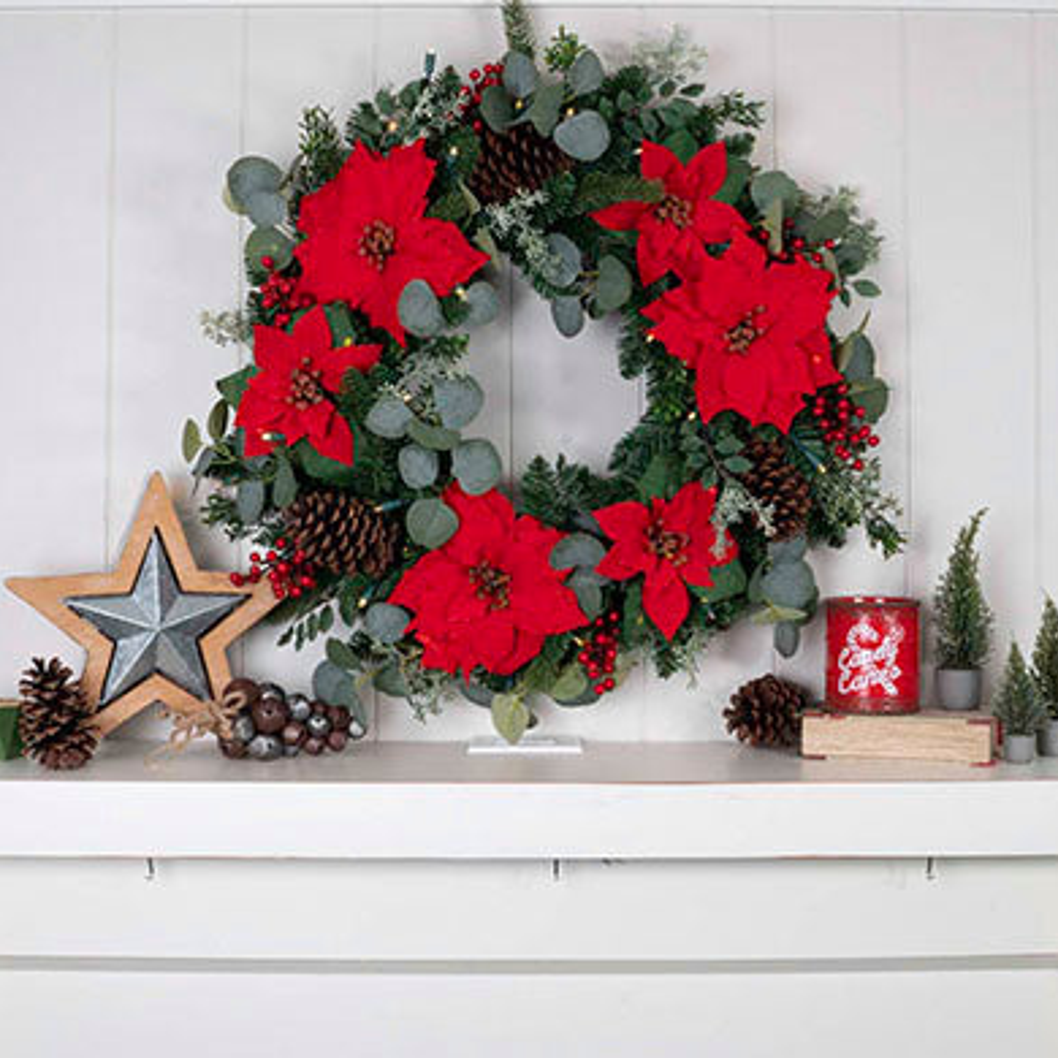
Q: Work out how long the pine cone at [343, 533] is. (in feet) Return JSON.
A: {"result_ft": 0.4}
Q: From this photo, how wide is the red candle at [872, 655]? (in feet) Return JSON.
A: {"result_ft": 0.3}
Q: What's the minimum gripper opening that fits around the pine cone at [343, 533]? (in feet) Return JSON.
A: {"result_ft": 0.2}
